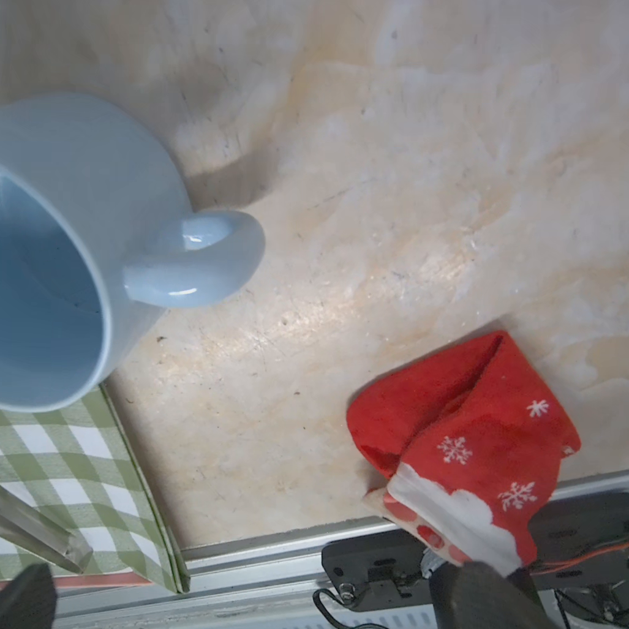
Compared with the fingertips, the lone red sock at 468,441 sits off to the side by 11 centimetres to the right.
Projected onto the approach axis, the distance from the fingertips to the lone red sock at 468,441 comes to 10 centimetres.
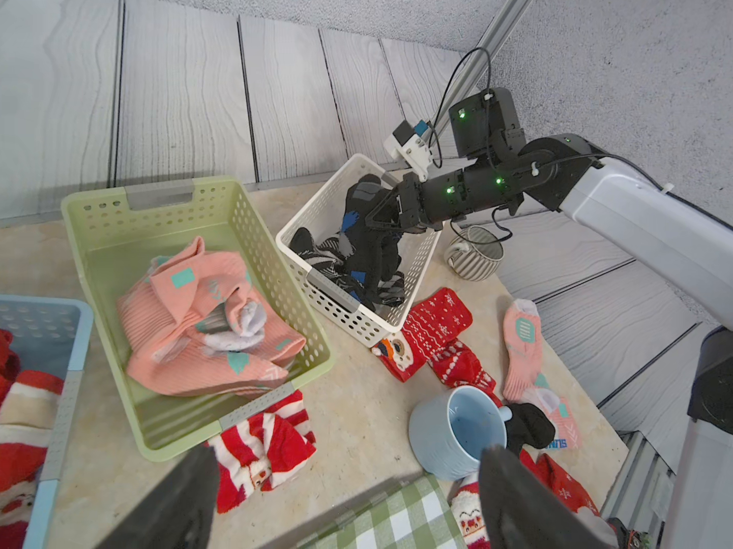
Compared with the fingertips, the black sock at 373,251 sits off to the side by 5 centimetres to the right.
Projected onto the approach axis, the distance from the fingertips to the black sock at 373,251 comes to 39 centimetres.
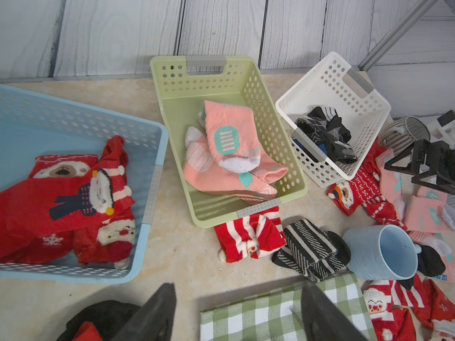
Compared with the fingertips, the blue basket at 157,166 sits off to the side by 11 centimetres to the left.
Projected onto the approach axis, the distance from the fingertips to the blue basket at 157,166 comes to 19 centimetres.
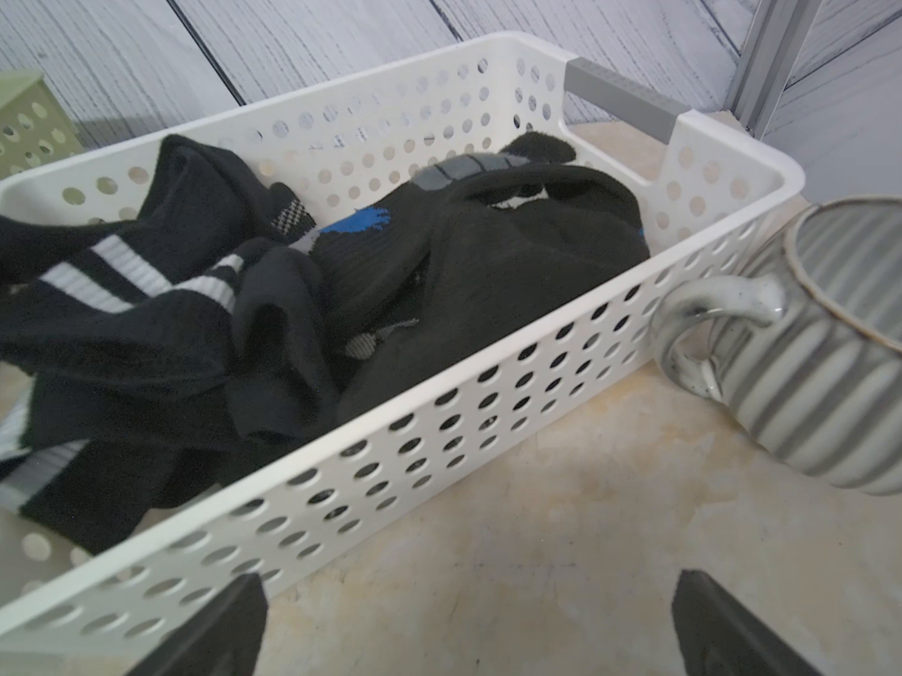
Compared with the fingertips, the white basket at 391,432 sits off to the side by 2 centimetres to the left.
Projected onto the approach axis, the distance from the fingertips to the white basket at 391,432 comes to 3 centimetres.
